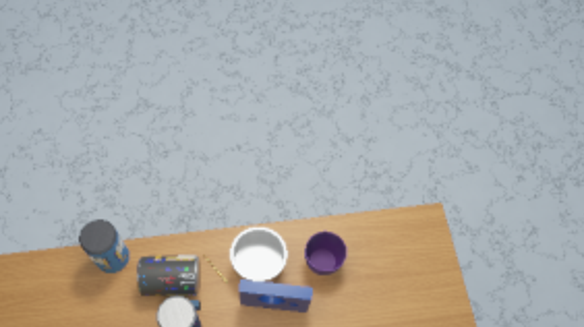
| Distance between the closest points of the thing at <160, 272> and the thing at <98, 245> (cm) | 3.1 |
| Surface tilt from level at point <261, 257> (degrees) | 0 |
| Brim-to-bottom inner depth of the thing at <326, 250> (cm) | 6.4 |
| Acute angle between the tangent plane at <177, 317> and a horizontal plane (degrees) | 1 |
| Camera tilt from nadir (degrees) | 28 |
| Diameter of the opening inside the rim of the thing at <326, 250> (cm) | 7.5 |
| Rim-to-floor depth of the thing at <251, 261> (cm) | 6.1 |
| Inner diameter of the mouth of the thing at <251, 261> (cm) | 9.6 |
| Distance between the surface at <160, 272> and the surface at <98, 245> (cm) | 11.9 |
